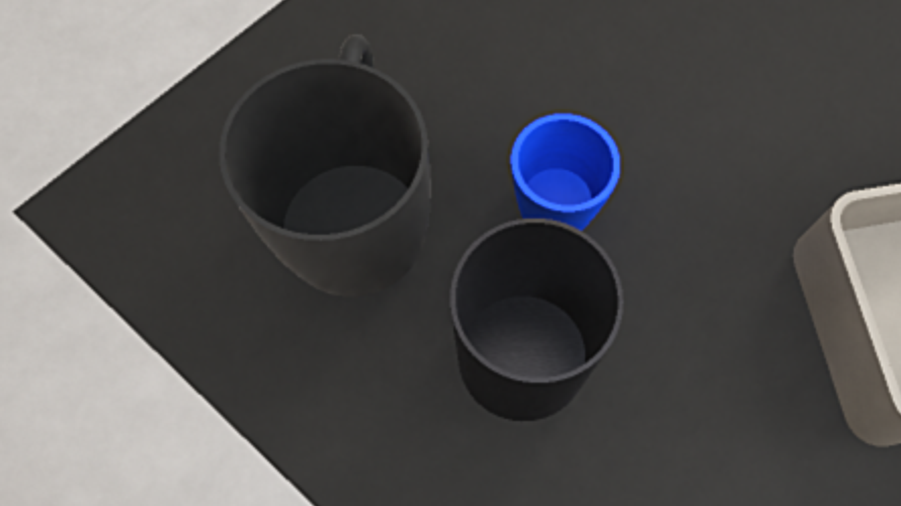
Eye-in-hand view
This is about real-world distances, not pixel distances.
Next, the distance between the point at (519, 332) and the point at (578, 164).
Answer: Approximately 96 millimeters.
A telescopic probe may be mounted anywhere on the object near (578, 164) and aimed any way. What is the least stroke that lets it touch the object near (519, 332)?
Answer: Approximately 28 millimeters.
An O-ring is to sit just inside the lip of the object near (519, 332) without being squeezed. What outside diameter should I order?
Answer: Approximately 64 millimeters.
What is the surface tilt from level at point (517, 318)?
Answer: Approximately 0 deg.
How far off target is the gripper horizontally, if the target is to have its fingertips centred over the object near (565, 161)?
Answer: Approximately 189 millimeters.
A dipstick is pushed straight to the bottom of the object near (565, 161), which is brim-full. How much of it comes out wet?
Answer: Approximately 42 millimeters.
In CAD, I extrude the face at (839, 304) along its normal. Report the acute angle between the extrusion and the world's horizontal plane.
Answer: Approximately 0 deg.
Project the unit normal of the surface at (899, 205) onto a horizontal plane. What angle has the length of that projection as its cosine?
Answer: Approximately 0 deg.
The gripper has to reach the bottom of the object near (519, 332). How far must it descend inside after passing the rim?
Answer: Approximately 89 millimeters.
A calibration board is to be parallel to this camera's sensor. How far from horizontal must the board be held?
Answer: Approximately 22 deg.
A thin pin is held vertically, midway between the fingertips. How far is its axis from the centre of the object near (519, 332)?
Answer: Approximately 102 millimeters.
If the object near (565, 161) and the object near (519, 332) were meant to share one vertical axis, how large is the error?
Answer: Approximately 88 millimeters.
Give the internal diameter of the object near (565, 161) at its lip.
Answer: Approximately 47 millimeters.
